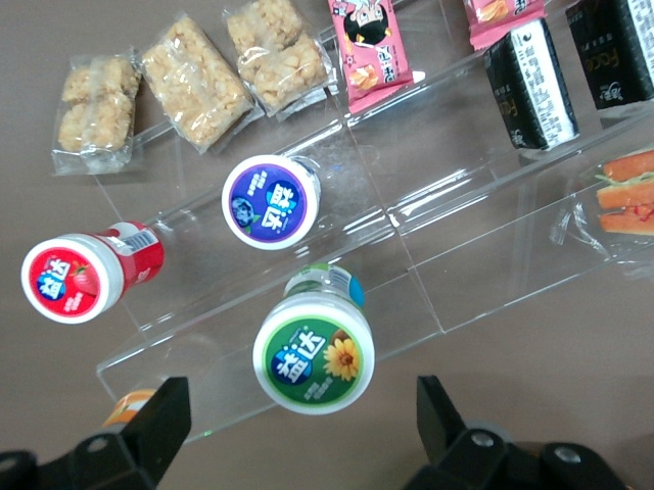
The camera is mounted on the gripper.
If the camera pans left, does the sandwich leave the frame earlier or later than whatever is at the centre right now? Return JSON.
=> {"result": "earlier"}
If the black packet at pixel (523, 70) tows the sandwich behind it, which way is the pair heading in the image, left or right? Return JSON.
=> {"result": "left"}
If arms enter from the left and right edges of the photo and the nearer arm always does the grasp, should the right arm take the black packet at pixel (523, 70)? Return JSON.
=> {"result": "yes"}
